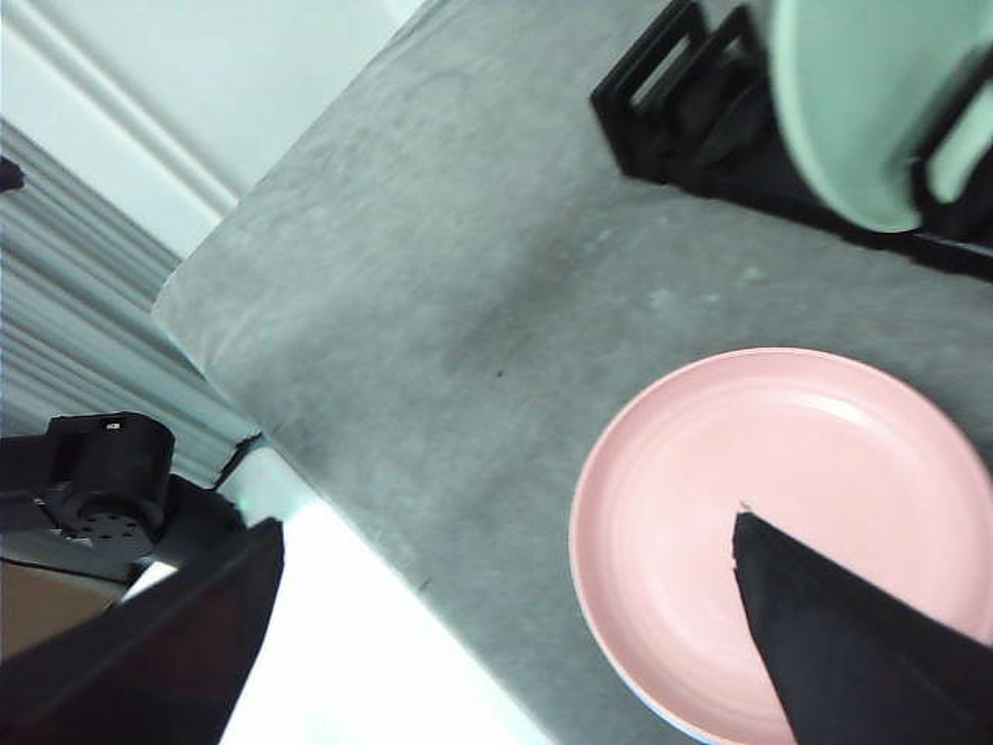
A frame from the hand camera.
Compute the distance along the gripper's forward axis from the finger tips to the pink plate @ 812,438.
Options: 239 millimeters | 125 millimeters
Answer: 239 millimeters
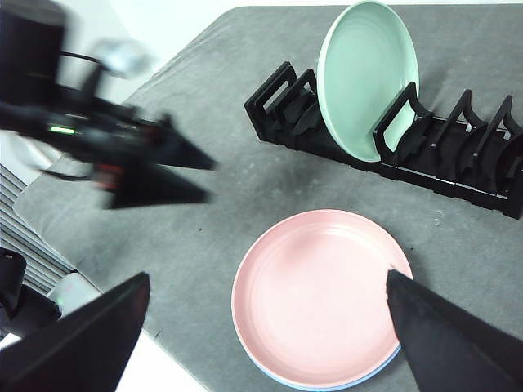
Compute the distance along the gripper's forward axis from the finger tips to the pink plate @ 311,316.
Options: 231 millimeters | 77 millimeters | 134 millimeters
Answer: 231 millimeters
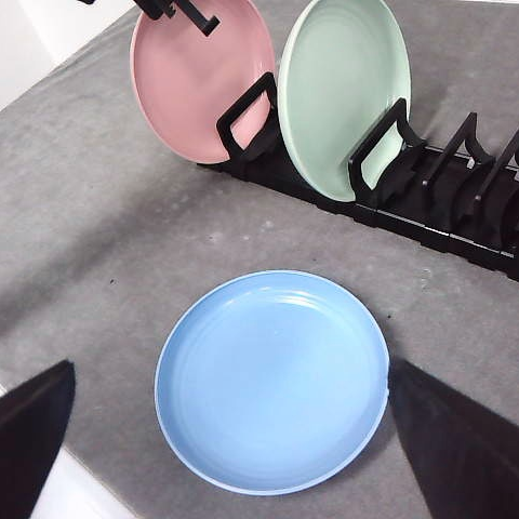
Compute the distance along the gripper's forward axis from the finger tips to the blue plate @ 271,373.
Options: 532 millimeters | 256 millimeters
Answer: 256 millimeters
